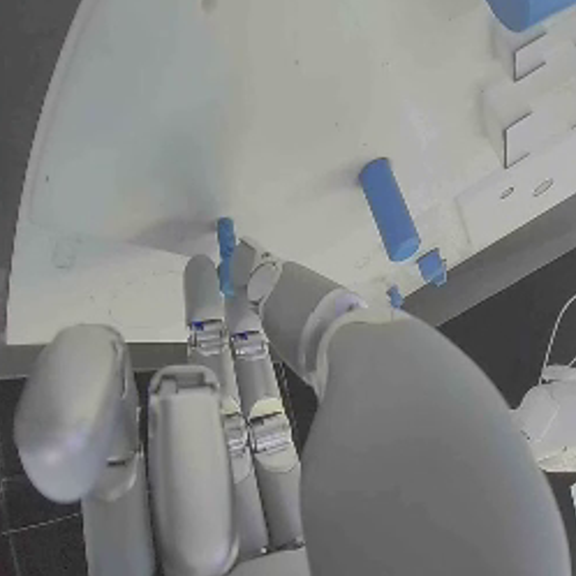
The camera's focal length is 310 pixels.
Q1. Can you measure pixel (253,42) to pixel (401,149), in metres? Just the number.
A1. 0.095

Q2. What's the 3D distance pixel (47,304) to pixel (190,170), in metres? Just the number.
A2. 0.114

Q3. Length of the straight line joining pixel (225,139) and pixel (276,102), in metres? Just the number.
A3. 0.021

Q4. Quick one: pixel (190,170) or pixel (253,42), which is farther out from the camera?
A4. pixel (190,170)

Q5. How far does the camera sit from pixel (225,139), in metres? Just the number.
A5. 0.113

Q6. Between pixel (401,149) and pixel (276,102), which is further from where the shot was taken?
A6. pixel (401,149)

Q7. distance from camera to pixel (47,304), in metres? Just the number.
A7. 0.154

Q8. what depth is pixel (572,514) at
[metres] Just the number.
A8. 0.683

